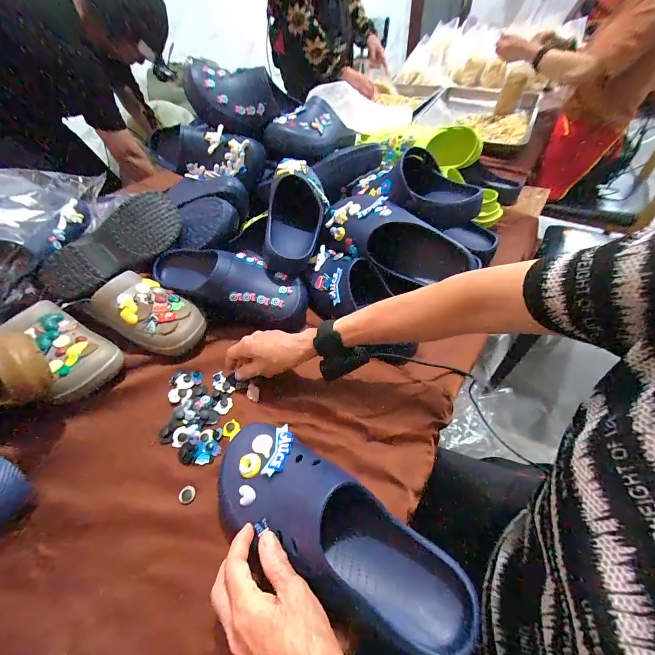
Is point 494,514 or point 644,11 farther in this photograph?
point 644,11

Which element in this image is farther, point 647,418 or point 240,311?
point 240,311

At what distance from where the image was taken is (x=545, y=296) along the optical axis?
0.836 ft

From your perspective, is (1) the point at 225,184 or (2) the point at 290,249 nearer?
(2) the point at 290,249

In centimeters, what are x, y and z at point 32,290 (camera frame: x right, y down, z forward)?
(-47.6, -5.9, 49.2)

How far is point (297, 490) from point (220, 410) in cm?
19.2

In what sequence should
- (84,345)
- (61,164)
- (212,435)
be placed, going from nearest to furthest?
(212,435) < (84,345) < (61,164)

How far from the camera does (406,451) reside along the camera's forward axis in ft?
1.310

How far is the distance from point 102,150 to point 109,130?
0.319 m

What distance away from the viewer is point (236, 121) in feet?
2.217

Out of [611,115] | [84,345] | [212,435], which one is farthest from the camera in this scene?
[611,115]

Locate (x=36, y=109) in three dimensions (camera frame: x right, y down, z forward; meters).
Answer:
(-1.029, -0.774, 1.080)

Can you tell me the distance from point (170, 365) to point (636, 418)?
1.829 feet

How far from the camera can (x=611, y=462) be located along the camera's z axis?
19.4 centimetres

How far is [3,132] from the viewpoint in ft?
3.691

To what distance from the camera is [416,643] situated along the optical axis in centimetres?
26.1

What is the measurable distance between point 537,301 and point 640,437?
0.118 metres

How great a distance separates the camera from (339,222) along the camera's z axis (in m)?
0.591

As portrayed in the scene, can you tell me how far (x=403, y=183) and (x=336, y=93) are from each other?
81.4 cm

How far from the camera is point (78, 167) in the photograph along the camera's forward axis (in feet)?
4.215

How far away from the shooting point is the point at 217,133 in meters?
0.656

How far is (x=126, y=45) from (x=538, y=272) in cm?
138.5

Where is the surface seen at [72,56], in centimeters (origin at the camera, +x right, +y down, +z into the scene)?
(-81.0, -86.1, 96.8)
